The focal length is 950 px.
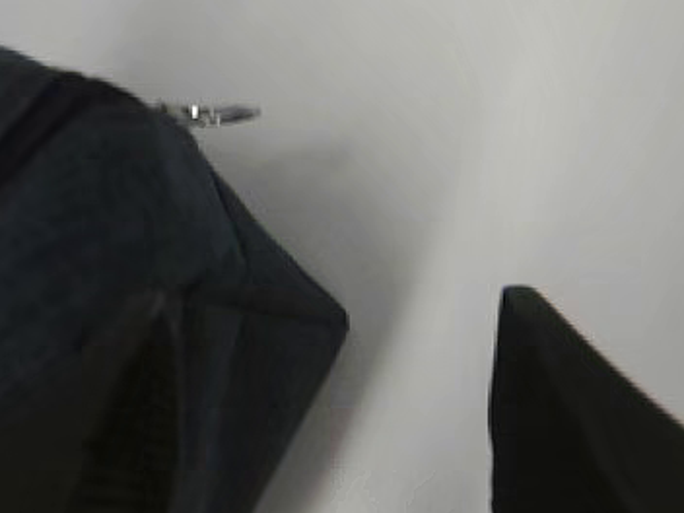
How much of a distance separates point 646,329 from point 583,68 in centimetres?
9.2

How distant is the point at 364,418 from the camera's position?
1.081 ft

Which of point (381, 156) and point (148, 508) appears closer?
point (148, 508)

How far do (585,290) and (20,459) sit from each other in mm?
268

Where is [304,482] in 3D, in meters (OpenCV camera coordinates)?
(-0.013, 0.075, 0.329)

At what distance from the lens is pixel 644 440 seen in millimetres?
86

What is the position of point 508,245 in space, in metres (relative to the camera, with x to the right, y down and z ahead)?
(0.057, -0.004, 0.330)

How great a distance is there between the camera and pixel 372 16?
0.342 m

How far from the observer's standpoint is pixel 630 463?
0.270 ft

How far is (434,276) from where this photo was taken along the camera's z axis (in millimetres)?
331

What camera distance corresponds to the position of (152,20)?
1.147 ft

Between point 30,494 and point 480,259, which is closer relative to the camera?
point 30,494

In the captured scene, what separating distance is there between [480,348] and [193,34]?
15.4cm

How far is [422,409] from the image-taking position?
32.8 cm

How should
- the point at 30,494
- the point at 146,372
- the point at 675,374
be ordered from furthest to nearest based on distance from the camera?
the point at 675,374, the point at 146,372, the point at 30,494

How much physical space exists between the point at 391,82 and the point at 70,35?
12.2 cm

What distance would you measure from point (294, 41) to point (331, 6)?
0.019 metres

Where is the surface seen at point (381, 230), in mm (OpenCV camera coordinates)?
(14, -9, 334)

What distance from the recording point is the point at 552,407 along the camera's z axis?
9.3 cm

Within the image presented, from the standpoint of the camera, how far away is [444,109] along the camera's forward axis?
0.337 metres

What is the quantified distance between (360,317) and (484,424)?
5.4 centimetres

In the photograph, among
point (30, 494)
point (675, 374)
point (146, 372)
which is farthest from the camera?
point (675, 374)
